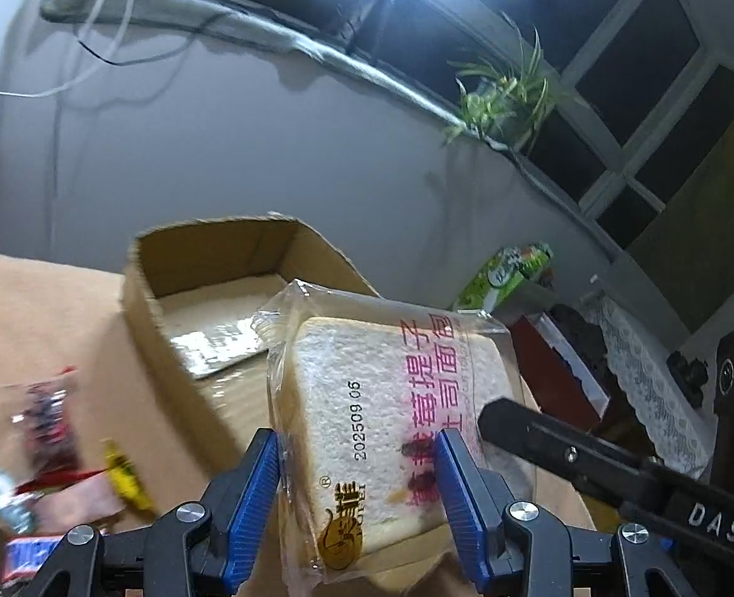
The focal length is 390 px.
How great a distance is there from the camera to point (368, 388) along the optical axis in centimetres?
11.7

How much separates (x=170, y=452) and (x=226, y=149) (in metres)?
0.537

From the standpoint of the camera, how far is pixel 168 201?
61.3 cm

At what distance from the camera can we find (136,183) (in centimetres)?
57.0

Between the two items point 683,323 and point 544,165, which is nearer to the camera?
point 683,323

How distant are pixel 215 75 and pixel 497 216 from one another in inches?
25.88

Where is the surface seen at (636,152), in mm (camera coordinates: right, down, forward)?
(1485, -851, 1661)

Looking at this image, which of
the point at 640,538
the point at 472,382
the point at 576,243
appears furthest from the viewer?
the point at 576,243

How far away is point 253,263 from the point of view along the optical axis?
1.079 ft

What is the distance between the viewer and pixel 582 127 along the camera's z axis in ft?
5.104

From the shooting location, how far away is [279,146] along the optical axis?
0.614 metres

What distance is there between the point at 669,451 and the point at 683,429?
3.10 inches

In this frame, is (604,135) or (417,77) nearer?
(417,77)

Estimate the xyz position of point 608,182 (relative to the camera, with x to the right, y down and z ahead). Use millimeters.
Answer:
(1359, -687, 1820)

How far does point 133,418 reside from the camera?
0.192 m

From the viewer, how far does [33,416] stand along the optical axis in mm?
128

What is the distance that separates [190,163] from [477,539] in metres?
0.671

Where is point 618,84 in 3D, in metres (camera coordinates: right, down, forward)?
(1.227, -1.089, 1.400)

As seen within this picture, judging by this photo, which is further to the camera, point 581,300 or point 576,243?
point 581,300

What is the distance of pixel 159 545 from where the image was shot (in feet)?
0.185

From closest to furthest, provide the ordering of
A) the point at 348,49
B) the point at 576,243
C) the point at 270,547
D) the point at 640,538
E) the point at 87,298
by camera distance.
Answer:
the point at 640,538, the point at 270,547, the point at 87,298, the point at 348,49, the point at 576,243

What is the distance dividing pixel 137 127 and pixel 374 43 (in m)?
0.421

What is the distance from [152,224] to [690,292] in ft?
5.289
